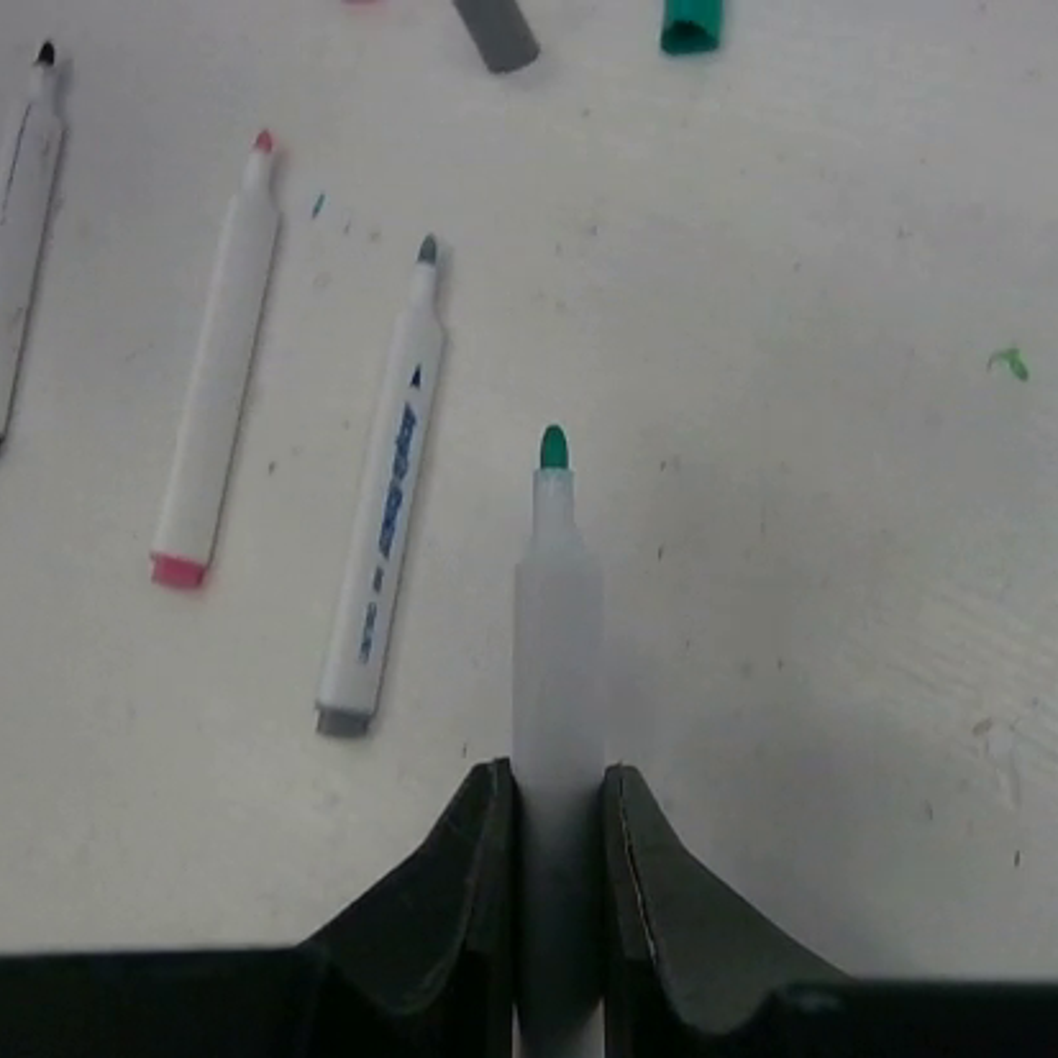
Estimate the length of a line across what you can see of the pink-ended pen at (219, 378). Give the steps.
Real size ≈ 10.9 cm
Endpoints: (174, 584), (272, 139)
Size in pixels = √((272 − 174)² + (584 − 139)²) = 456 px
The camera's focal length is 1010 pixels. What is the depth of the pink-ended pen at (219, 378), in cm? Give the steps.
Distance = focal length × real size ÷ size in pixels = 1010 × 10.9 ÷ 456 = 24.1 cm
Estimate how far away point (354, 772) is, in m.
0.219
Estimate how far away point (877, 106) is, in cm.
20.3
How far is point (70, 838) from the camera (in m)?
0.238
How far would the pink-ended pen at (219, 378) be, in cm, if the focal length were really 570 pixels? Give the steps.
Distance = focal length × real size ÷ size in pixels = 570 × 10.9 ÷ 456 = 13.6 cm
